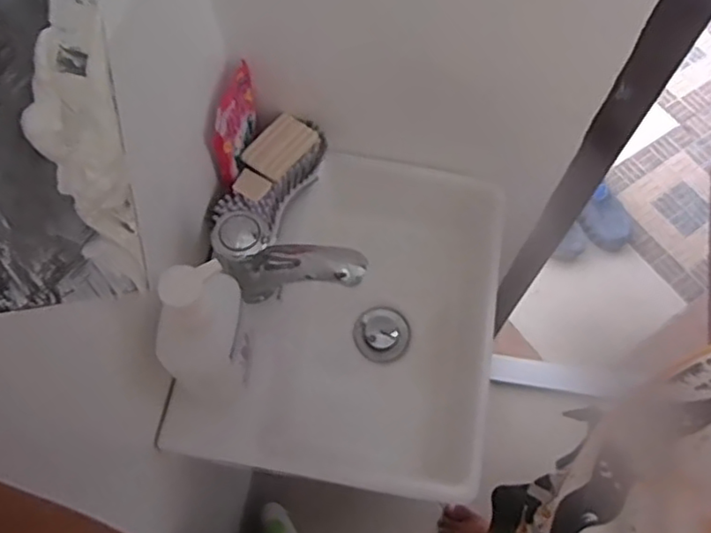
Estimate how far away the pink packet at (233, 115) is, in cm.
63.1
